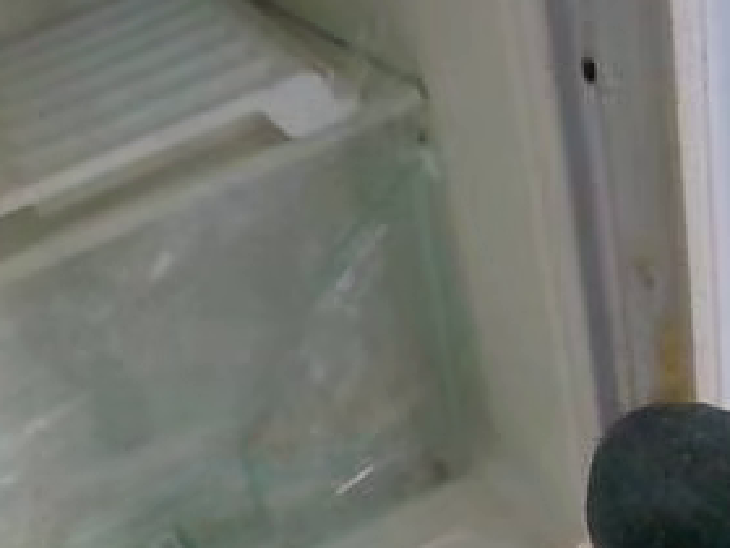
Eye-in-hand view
1. What is the depth value of the spot at pixel (517, 217)? Round it.
approx. 45 centimeters
2. Give me the depth of the spot at pixel (246, 230). Round it.
approx. 48 centimeters
3. Give the depth of the spot at pixel (113, 53) relative to the camera. Round it.
approx. 55 centimeters
4. I'd like the distance from the camera to the spot at pixel (684, 504). Round it.
approx. 9 centimeters
5. What is the distance between the spot at pixel (251, 322) and the spot at pixel (517, 217), measured point to point? Round it.
approx. 13 centimeters
6. Please report the distance between the lens and the spot at pixel (275, 121). Round it.
approx. 46 centimeters
7. Between the spot at pixel (246, 155) and the spot at pixel (275, 121), how far is it? Round it.
approx. 2 centimeters
